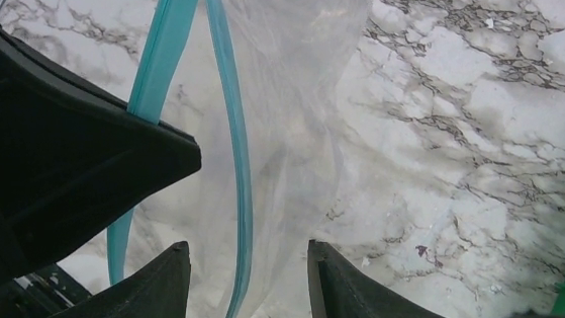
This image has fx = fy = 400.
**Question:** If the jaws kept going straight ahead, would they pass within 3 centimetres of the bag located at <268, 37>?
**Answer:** No

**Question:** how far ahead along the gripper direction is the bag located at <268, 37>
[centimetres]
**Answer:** 26.9 centimetres

